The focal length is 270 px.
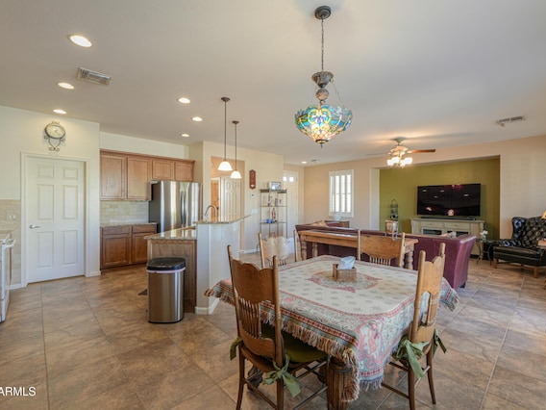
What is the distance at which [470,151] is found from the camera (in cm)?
630

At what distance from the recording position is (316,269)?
2.25 m

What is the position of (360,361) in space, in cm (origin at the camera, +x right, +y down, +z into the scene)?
(40, 71, 123)

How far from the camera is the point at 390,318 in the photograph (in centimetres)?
140

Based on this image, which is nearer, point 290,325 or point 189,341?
point 290,325

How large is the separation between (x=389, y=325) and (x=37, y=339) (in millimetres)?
3222

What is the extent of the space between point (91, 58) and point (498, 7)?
3.44m

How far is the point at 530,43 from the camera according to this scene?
2.31 metres

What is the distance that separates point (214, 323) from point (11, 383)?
164 cm

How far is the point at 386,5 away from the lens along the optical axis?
1.89 metres

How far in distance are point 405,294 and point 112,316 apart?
125 inches

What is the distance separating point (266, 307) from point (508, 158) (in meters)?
6.85

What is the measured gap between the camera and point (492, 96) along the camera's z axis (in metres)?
3.46

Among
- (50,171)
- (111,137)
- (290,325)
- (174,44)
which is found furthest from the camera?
(111,137)

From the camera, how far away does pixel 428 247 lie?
3973mm

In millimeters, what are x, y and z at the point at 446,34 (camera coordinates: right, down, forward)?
(1418, -1393, 2195)

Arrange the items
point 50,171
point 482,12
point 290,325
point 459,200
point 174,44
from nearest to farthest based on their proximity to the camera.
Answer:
1. point 290,325
2. point 482,12
3. point 174,44
4. point 50,171
5. point 459,200

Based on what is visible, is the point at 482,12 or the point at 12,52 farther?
the point at 12,52

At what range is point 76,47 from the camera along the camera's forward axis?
97.4 inches

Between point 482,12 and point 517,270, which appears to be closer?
point 482,12

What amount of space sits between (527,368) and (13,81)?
5.89m

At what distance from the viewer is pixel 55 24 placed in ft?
7.07

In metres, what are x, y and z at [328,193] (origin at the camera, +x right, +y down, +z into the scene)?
(1.94, -0.38, 9.42)
